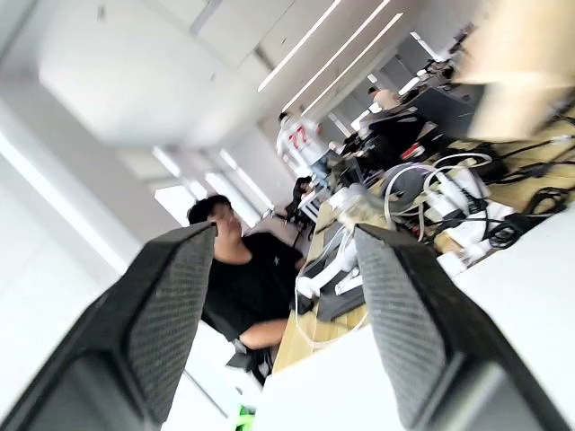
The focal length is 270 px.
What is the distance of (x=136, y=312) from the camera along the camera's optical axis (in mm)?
56

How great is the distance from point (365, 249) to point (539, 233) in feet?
1.460

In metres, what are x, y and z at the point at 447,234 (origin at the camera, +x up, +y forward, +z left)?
(-0.023, 0.521, -0.310)

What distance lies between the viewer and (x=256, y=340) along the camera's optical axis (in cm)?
101.1

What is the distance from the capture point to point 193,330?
8.1 cm

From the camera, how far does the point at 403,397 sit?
0.065 m

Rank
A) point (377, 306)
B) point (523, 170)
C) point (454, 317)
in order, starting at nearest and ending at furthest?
point (454, 317) < point (377, 306) < point (523, 170)

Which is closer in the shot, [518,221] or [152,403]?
[152,403]

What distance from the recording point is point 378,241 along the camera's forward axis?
0.078 metres

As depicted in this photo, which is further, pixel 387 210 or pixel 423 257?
pixel 387 210

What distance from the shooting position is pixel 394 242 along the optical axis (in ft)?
0.240

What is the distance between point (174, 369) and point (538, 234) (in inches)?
19.66

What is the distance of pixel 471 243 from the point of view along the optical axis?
459 millimetres

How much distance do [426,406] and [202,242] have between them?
0.235 ft

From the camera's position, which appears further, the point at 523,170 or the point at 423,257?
the point at 523,170

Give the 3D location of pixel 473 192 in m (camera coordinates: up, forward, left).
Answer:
(0.055, 0.500, -0.345)

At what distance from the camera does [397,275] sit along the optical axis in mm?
68

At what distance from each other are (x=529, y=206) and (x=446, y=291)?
0.515 m

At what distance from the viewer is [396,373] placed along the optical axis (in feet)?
0.228

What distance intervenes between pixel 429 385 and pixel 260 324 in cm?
104.5

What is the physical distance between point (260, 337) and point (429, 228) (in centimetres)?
72.3

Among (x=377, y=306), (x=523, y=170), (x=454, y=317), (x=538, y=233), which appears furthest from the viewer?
(x=523, y=170)

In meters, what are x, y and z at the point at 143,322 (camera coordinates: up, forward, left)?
(-0.021, 0.057, 0.030)
